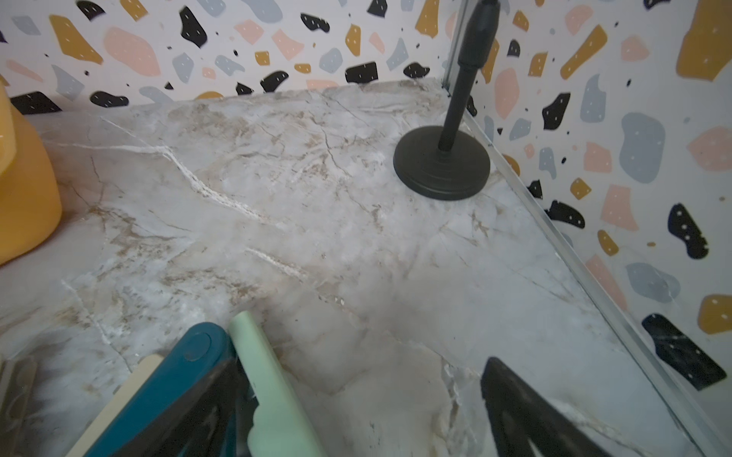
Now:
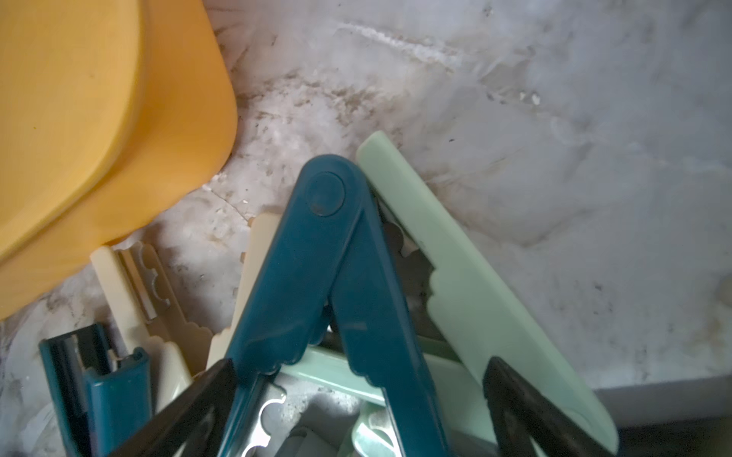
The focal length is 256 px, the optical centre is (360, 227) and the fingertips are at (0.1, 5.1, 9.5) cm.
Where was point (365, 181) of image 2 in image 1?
[228, 341]
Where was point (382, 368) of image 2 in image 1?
out of view
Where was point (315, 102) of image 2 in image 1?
[218, 288]
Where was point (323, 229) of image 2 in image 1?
[187, 370]
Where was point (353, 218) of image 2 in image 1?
[209, 364]
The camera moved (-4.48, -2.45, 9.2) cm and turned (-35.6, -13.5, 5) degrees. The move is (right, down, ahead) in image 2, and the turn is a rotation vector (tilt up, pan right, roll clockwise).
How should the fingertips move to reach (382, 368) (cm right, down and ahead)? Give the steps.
Same point in image 1: out of view, so can't triangulate
Depth by eye ≈ 9.1 cm
Right of the camera ≈ 0.8 cm
Down from the camera ≈ 4.7 cm
From the fingertips = (right, down, depth) - fingertips = (0.8, 4.7, 9.1) - (0.1, 5.1, 9.5) = (0.7, -0.4, -0.4) cm
Would the fingertips close on that exact spot? yes
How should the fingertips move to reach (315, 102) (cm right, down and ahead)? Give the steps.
Same point in image 1: (218, 288)
Lens distortion: small, but non-square pixels can throw off triangulation
Depth by eye ≈ 14.3 cm
Right of the camera ≈ -2.6 cm
Down from the camera ≈ -6.5 cm
From the fingertips = (right, down, depth) - fingertips = (-2.6, -6.5, 14.3) - (0.1, 5.1, 9.5) = (-2.7, -11.6, 4.8) cm
Would the fingertips close on that exact spot? no
